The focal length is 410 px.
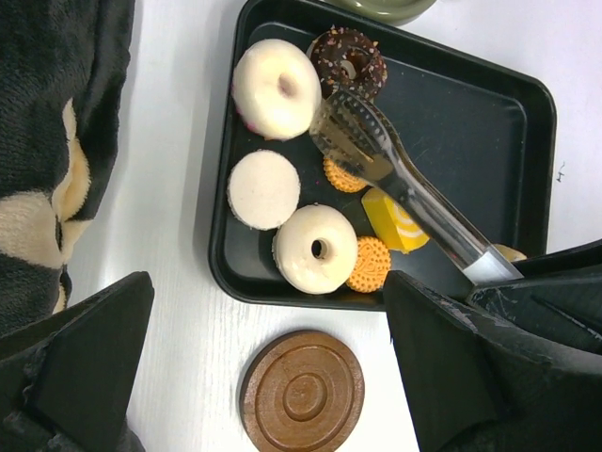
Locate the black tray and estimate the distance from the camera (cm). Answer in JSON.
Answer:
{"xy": [469, 104], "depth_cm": 41.9}

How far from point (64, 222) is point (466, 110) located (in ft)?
1.229

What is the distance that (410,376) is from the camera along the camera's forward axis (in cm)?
12.5

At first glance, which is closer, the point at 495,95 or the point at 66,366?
the point at 66,366

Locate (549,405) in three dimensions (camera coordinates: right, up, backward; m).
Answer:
(0.038, -0.028, -0.065)

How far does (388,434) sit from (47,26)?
398 millimetres

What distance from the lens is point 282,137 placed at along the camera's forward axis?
0.962ft

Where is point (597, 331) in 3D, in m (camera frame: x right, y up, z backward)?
(0.160, -0.057, -0.230)

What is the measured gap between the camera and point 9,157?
139 mm

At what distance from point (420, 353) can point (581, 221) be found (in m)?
0.475

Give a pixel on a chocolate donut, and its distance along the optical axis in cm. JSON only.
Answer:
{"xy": [349, 61], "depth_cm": 33.6}

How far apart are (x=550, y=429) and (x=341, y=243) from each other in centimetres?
25.8

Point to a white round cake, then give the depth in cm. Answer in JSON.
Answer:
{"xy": [264, 188], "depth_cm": 29.7}

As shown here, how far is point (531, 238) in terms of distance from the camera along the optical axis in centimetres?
43.4

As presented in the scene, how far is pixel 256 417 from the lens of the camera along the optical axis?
318mm

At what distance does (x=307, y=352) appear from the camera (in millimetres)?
336

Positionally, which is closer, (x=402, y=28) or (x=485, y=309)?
(x=485, y=309)

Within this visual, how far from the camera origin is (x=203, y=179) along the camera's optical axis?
1.011 ft

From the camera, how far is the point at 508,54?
441mm

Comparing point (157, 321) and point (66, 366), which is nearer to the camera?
point (66, 366)
